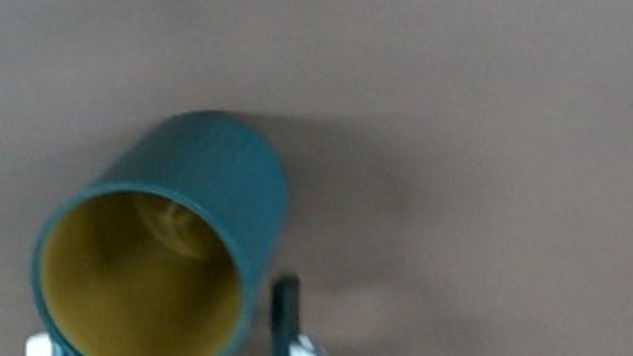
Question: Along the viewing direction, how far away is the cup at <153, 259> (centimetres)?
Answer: 37.8 centimetres

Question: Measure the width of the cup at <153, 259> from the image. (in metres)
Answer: 0.079 metres

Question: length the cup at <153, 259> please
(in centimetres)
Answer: 12.0 centimetres

